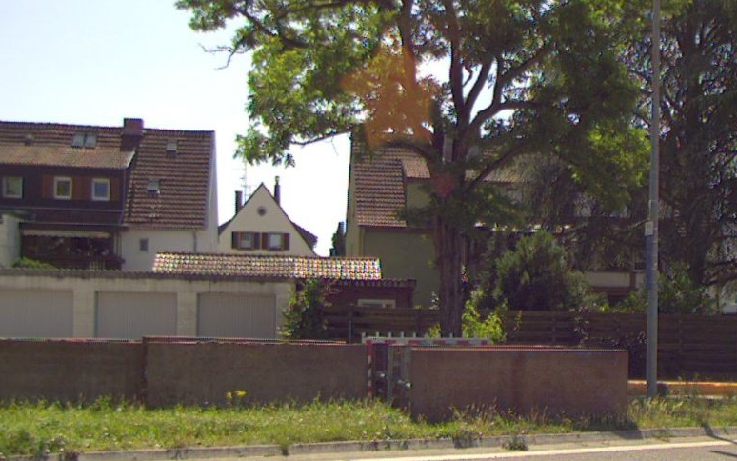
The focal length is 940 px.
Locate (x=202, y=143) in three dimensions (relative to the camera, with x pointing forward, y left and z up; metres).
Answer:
(52.44, 8.88, 4.44)

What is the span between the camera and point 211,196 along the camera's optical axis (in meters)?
55.9

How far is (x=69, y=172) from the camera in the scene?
48.9m

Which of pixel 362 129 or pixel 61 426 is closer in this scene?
pixel 61 426

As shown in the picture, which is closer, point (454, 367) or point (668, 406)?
point (454, 367)

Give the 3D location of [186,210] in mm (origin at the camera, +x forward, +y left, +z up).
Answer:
(49201, 9181, 925)

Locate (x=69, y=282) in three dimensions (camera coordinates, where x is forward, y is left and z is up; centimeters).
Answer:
(2864, 880, -154)

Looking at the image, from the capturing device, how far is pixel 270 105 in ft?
64.6

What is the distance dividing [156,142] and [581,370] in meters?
43.2

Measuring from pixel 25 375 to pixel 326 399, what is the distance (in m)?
3.82

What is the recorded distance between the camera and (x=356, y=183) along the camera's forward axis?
50339 mm

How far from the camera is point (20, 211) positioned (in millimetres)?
46599

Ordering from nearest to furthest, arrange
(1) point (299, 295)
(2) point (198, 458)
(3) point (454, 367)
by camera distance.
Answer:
(2) point (198, 458), (3) point (454, 367), (1) point (299, 295)

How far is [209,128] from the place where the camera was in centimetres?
5331

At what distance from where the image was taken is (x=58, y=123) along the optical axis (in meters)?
52.5

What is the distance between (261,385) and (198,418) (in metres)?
2.25

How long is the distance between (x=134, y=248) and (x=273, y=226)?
28.4m

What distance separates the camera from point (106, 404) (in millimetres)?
10085

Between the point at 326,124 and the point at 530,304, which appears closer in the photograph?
the point at 326,124

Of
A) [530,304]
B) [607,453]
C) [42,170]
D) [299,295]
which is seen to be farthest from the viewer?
[42,170]

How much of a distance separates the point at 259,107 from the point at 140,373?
27.6 feet

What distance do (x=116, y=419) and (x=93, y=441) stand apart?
372 millimetres

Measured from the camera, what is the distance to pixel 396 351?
12.8 metres
